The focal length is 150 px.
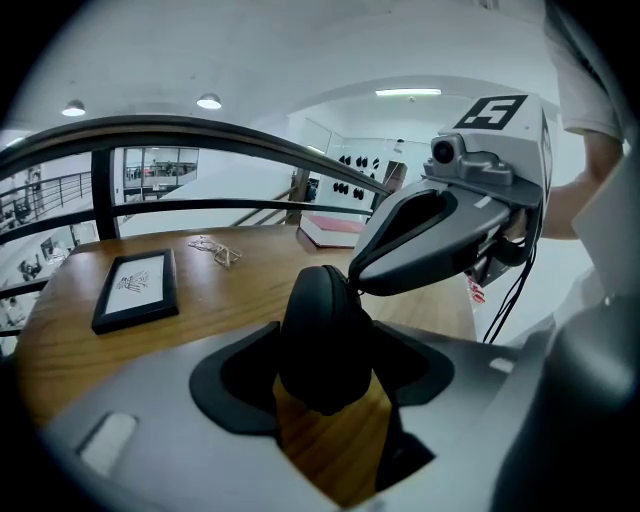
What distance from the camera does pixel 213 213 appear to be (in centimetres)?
157.9

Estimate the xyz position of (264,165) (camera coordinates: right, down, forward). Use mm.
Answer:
(-842, -1307, 1991)

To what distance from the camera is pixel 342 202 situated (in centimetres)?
362.7

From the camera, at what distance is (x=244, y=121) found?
2780mm

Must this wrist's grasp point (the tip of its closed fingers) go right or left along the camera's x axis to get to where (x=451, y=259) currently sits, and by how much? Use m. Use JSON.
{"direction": "right", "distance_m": 0.061}

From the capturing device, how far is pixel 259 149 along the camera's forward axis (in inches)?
15.41

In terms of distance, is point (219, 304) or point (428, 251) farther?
point (219, 304)

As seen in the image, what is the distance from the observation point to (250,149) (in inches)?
14.80

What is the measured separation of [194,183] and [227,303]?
81.56 inches

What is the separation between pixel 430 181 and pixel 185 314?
0.282 m

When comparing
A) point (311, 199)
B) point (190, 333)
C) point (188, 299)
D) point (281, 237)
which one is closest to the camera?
point (190, 333)

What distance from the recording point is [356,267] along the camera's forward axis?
0.090 metres

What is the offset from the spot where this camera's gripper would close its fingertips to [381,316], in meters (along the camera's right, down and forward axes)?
(0.084, 0.044, 0.102)

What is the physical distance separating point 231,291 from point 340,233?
308mm

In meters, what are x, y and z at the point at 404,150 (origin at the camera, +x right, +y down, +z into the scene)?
(1.720, -2.118, 2.526)

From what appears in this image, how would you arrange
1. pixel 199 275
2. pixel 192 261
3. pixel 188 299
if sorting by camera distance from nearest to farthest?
pixel 188 299 < pixel 199 275 < pixel 192 261

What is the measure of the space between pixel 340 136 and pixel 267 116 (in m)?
1.868

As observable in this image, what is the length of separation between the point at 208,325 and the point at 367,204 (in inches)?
143.51

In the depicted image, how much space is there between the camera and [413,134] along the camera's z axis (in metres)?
2.287

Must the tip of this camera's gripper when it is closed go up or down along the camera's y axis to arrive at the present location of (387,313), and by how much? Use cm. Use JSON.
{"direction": "down", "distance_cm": 4.4}

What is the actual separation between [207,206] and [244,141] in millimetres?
220

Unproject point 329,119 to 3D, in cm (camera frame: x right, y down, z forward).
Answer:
(19.9, -314.3, 286.0)

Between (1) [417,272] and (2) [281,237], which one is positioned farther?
(2) [281,237]

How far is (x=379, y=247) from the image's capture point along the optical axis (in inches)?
3.71

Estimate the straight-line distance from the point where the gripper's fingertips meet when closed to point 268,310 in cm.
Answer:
10.1

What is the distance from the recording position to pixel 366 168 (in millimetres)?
3198

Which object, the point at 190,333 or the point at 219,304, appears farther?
the point at 219,304
